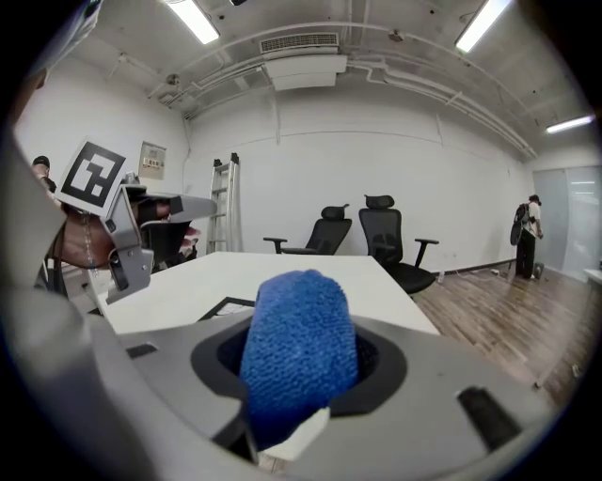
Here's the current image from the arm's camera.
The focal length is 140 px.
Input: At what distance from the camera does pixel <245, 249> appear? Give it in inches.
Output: About 81.7 in.
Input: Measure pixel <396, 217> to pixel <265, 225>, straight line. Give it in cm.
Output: About 166.5 cm.
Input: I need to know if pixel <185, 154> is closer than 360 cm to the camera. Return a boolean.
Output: True
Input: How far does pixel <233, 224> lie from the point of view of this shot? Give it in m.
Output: About 1.988 m.
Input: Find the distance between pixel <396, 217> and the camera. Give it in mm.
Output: About 1370 mm.
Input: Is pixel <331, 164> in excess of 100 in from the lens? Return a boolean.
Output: False
